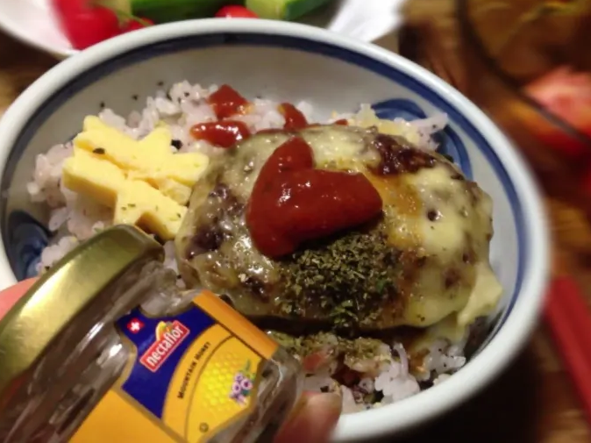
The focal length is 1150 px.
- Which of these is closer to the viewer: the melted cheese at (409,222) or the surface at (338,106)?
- Comparing the melted cheese at (409,222) with the surface at (338,106), the nearer to the camera is the melted cheese at (409,222).
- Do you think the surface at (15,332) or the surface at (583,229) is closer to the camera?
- From the camera's viewpoint, the closer of the surface at (15,332) and the surface at (583,229) is the surface at (15,332).
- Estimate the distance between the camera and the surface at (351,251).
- The camera sees the surface at (351,251) at a depth of 276 millimeters.
